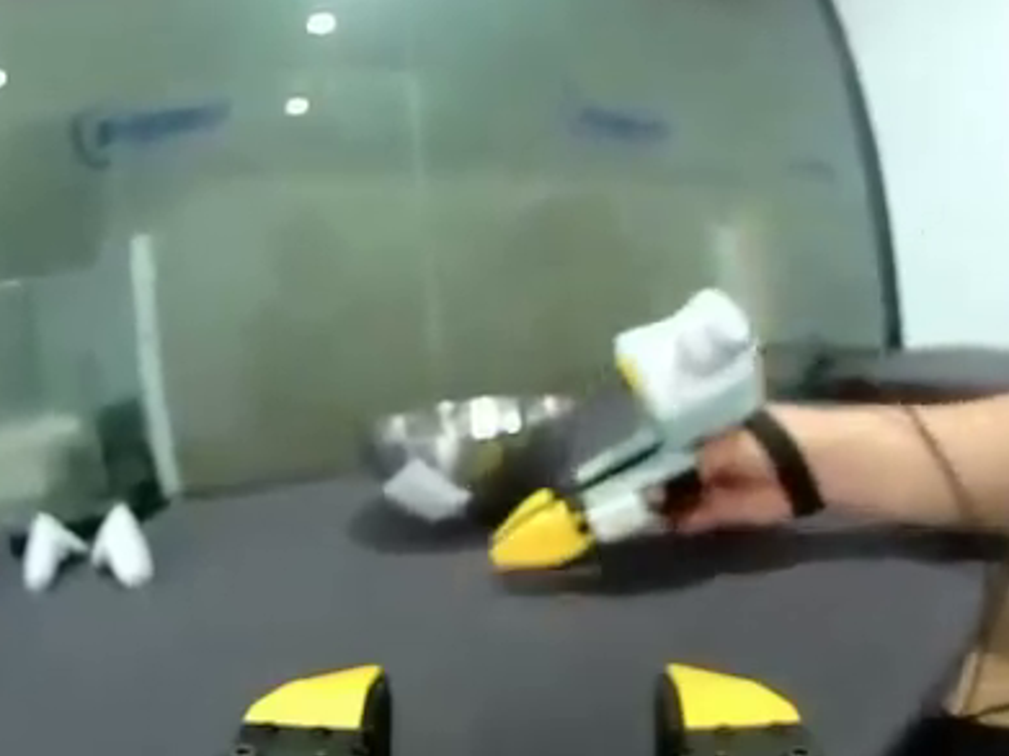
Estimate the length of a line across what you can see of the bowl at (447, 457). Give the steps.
Physical size ≈ 15.6 cm
Opposite edges: (367, 459), (558, 459)
Size in the image = 558 - 367 = 191 px
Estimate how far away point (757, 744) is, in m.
0.07
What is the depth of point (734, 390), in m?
0.30
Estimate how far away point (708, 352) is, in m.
0.30
